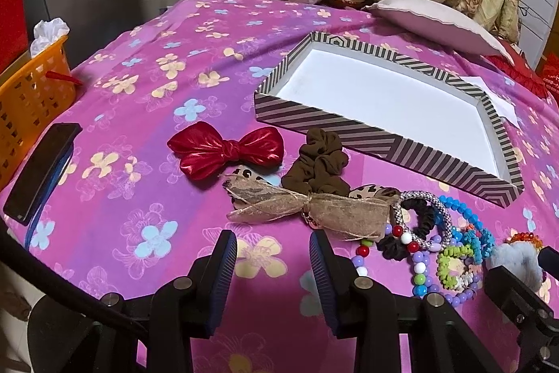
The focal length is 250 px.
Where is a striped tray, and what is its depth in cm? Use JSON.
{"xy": [425, 160], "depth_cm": 20.9}
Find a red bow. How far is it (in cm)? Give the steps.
Pixel: (200, 145)
Opposite edges: (179, 154), (281, 136)
Size in the image = sqrt((281 - 179)^2 + (154 - 136)^2) = 104 px
Physical size ≈ 9.9 cm
Distance = focal length * physical size / size in the image = 250 * 9.9 / 104 = 23.8 cm
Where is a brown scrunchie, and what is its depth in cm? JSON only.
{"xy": [314, 172], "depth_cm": 20.5}
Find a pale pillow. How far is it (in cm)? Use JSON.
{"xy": [436, 22], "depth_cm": 40.4}
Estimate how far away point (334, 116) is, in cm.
22.0
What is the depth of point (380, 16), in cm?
55.5
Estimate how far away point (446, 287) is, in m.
0.150
